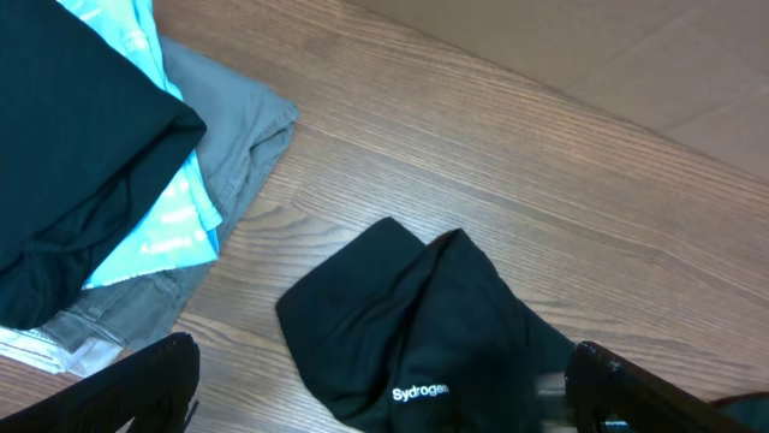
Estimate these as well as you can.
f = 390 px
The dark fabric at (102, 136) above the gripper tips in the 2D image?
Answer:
Yes.
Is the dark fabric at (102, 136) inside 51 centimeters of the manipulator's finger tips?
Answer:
Yes.
